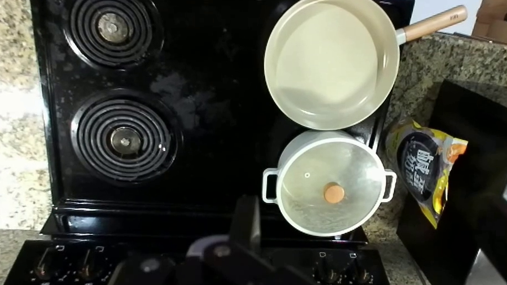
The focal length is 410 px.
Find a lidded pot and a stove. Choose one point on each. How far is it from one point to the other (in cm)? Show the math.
Lidded pot: at (320, 205), depth ~ 91.7 cm
Stove: at (215, 84), depth ~ 87.1 cm
Offset in the image plane ~ 35.0 cm
Depth offset = 91.7 - 87.1 = 4.6 cm
Total distance = sqrt(offset in the image plane**2 + depth offset**2) = sqrt(35.0**2 + 4.6**2) = 35.3 cm
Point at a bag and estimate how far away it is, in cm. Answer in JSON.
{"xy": [419, 162], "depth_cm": 88.1}
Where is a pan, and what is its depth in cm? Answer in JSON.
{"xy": [332, 57], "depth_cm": 86.4}
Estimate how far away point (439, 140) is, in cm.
82.0
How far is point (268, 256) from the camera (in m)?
0.897
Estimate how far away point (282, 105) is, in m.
0.860
